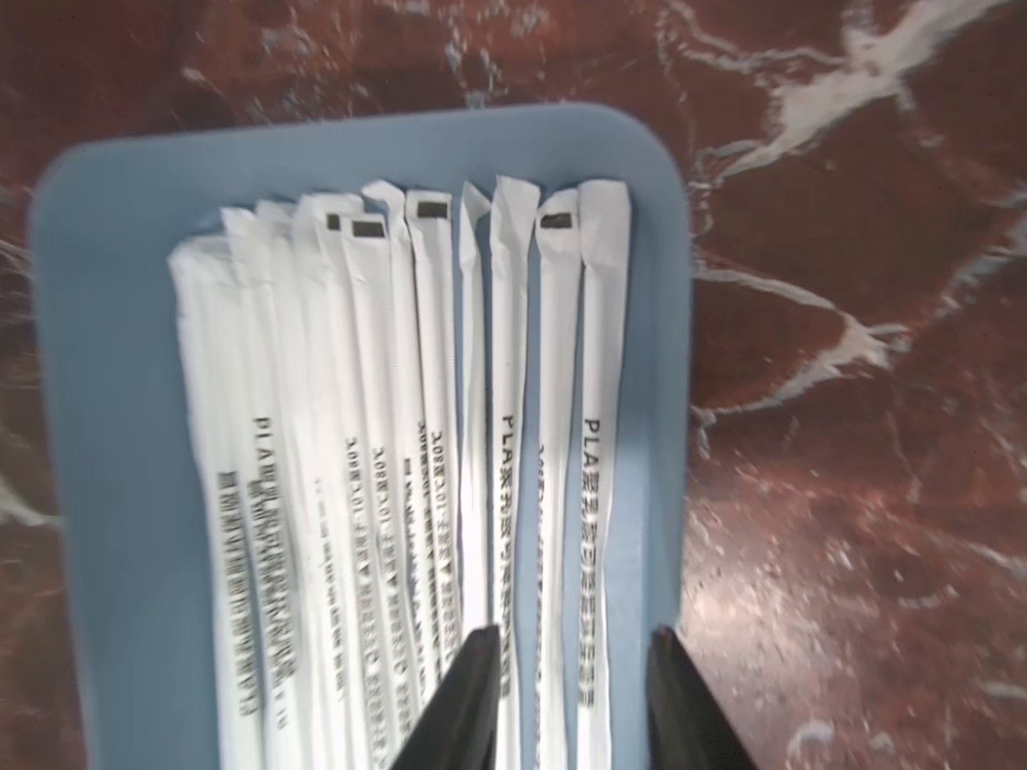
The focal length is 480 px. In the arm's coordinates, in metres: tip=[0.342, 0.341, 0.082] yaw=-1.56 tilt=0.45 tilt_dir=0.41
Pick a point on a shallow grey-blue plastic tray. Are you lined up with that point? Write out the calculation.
Shallow grey-blue plastic tray: at (133, 194)
Where the gripper would land: (607, 530)
Gap right in the image ≈ -0.157 m
Gap up in the image ≈ 0.104 m
Image right, in the arm's axes = (cos(yaw), sin(yaw)) = (cos(-1.56), sin(-1.56)) = (0.011, -1.000)
Image up, in the arm's axes = (-sin(yaw), cos(yaw)) = (1.000, 0.011)
Move = gap right * image right + gap up * image up = -0.157 * (0.011, -1.000) + 0.104 * (1.000, 0.011) = (0.102, 0.158) m
Goal = tip + move = (0.342, 0.341) + (0.102, 0.158) = (0.444, 0.499) m
Length of the move = sqrt(0.102^2 + 0.158^2) = 0.188 m
Lined up (within 0.02 m)? 0.188 >= 0.02, so no
